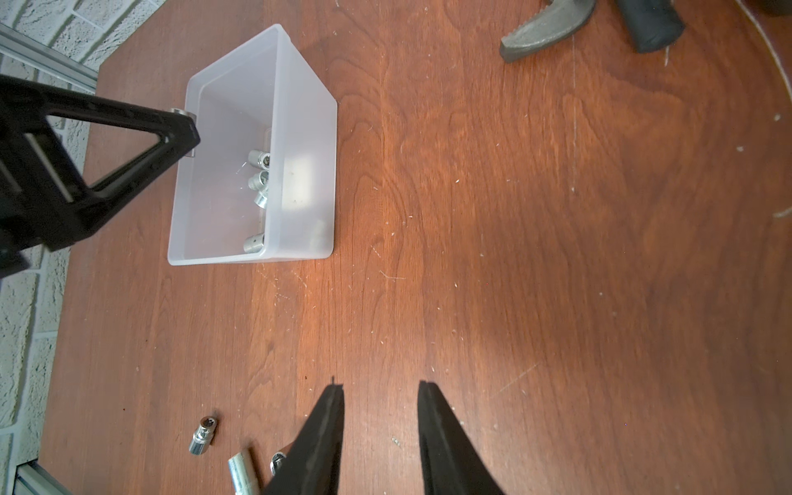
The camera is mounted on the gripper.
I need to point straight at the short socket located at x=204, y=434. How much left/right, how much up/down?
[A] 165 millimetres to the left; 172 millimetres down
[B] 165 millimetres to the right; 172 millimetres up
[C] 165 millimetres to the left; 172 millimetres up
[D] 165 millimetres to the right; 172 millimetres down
A
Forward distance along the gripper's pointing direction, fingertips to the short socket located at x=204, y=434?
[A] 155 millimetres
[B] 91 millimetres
B
